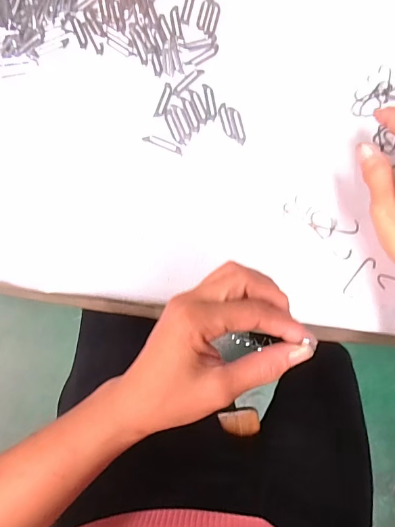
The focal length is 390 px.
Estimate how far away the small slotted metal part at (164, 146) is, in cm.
36.4
